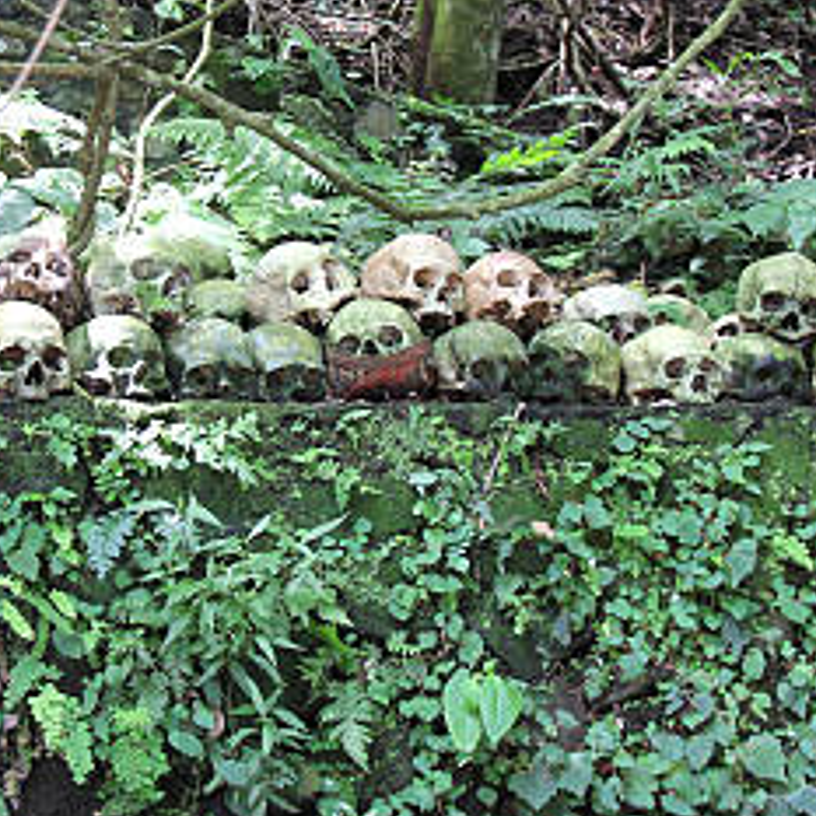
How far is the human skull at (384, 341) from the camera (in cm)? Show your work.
Endpoints: (325, 349), (430, 349)
Real span ≈ 28.5 cm
Span in pixels = 430 - 325 = 105 px
Focal length ≈ 1570 px
Distance from the camera = focal length · real span / span in pixels = 1570 · 28.5 / 105 = 426.1 cm
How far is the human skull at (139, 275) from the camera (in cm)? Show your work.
Endpoints: (83, 277), (195, 277)
Real span ≈ 30.2 cm
Span in pixels = 195 - 83 = 112 px
Distance from the camera = focal length · real span / span in pixels = 1570 · 30.2 / 112 = 423.3 cm
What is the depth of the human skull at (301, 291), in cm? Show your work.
Endpoints: (245, 286), (357, 286)
Real span ≈ 31.5 cm
Span in pixels = 357 - 245 = 112 px
Distance from the camera = focal length · real span / span in pixels = 1570 · 31.5 / 112 = 441.6 cm
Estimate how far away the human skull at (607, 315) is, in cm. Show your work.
Endpoints: (562, 312), (648, 312)
Real span ≈ 24.7 cm
Span in pixels = 648 - 562 = 86 px
Distance from the camera = focal length · real span / span in pixels = 1570 · 24.7 / 86 = 450.9 cm
